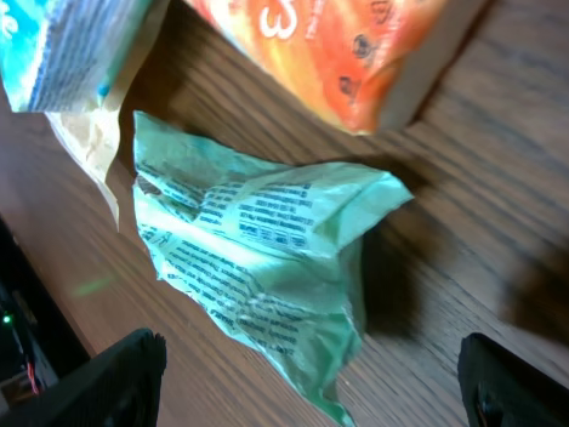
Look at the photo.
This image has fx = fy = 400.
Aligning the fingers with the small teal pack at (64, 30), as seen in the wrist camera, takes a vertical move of 71 mm up.
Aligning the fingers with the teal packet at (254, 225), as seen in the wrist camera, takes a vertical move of 19 mm up.
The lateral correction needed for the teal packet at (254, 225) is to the left.
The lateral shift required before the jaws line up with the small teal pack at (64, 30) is 70 mm left.
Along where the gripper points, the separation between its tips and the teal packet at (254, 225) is 29 mm.
